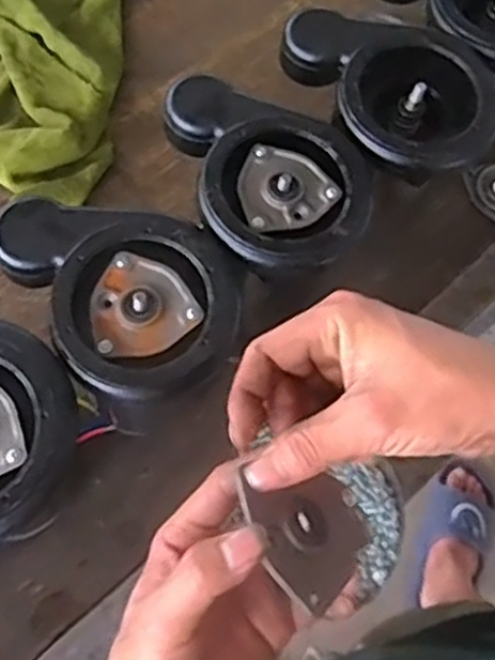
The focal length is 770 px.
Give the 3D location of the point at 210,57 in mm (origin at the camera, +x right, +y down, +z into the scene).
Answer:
(-39, -290, 786)

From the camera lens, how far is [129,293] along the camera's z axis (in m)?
0.473

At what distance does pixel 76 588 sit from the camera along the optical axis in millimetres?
591

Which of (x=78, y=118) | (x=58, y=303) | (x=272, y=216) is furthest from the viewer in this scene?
(x=78, y=118)

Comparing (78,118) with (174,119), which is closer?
(174,119)

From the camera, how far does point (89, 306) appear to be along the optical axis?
0.474 metres

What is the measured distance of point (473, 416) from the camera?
34.3 centimetres

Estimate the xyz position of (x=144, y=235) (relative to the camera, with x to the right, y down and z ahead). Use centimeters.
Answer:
(-6.6, -6.0, 48.2)

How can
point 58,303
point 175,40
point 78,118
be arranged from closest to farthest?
point 58,303 → point 78,118 → point 175,40

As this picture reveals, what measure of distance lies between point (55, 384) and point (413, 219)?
0.410 m

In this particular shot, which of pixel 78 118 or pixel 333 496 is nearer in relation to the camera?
pixel 333 496

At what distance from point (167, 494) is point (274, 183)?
26.5 centimetres

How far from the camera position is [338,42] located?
0.573 metres

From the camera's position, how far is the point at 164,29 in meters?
0.783

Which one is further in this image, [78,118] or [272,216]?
[78,118]

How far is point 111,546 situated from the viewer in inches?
23.82

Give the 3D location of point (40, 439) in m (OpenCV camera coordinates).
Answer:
(-0.117, 0.060, 0.433)

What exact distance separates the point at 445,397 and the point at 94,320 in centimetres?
22.3

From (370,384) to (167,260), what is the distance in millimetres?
186

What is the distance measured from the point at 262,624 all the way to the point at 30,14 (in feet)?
1.970

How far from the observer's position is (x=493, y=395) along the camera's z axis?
343 millimetres

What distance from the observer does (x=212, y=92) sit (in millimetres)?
529

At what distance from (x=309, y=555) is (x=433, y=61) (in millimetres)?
383
